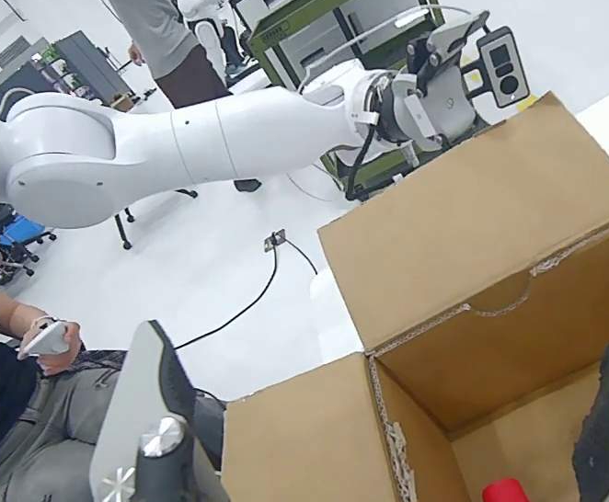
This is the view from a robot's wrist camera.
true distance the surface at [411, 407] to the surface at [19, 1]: 698 centimeters
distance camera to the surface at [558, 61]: 205 centimeters
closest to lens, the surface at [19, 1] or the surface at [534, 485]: the surface at [534, 485]
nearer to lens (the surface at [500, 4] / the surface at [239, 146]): the surface at [239, 146]
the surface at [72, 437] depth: 93 centimeters
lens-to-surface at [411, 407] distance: 34 centimeters
